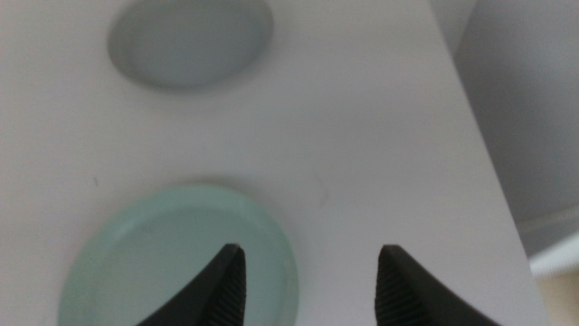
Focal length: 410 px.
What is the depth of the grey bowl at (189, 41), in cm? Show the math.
Real size ≈ 17.7 cm
Edges: (108, 44), (267, 44)
Size in pixels = 267 − 108 = 159 px
Depth = focal length × real size ÷ size in pixels = 410 × 17.7 ÷ 159 = 45.6 cm
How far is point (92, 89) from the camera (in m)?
0.43
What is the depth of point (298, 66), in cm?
43.7
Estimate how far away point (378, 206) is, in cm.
36.6
